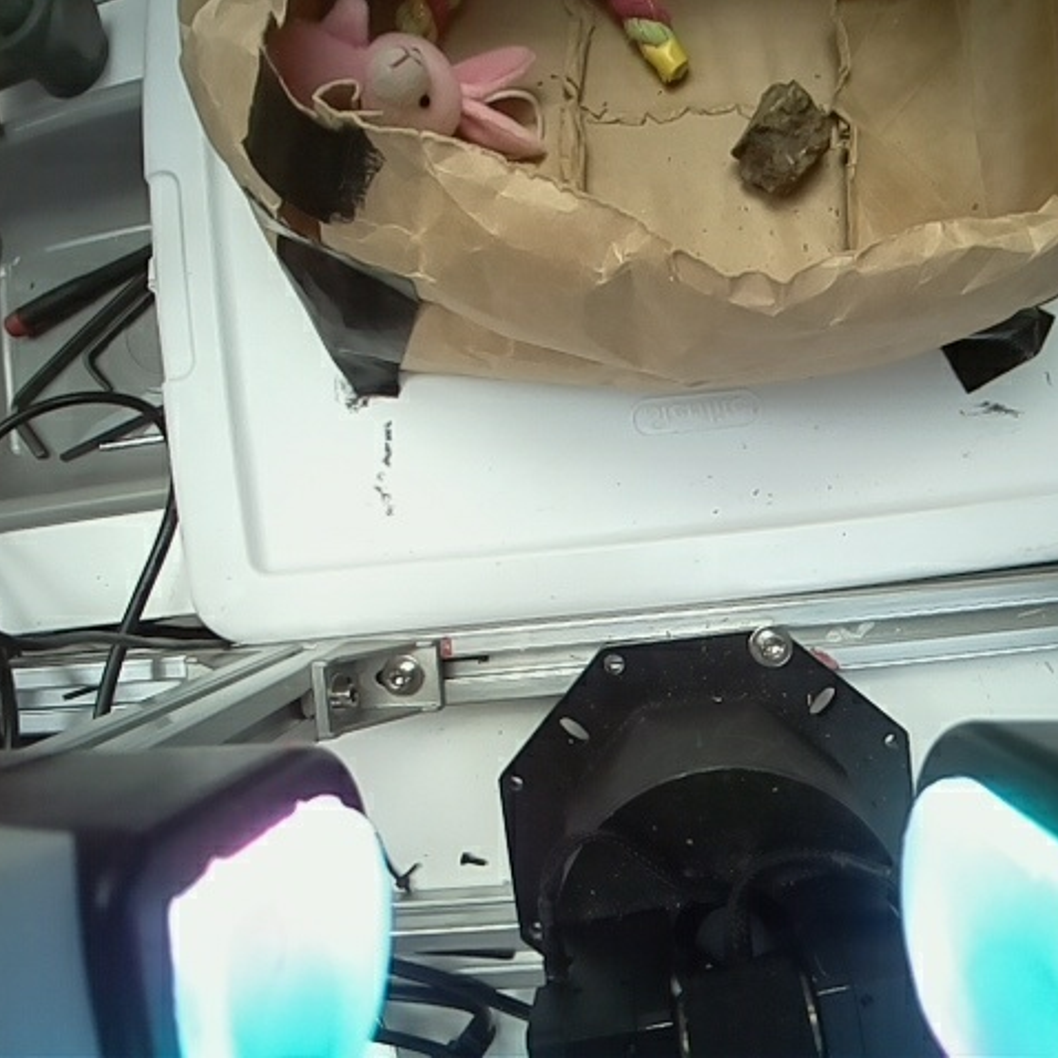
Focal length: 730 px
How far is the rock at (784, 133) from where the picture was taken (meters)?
approx. 0.256 m
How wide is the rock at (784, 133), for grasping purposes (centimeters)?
approx. 2.9 cm
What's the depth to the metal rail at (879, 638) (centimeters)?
approx. 27.3 cm
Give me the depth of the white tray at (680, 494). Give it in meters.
approx. 0.279 m
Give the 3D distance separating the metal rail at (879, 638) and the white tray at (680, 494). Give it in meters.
approx. 0.092 m
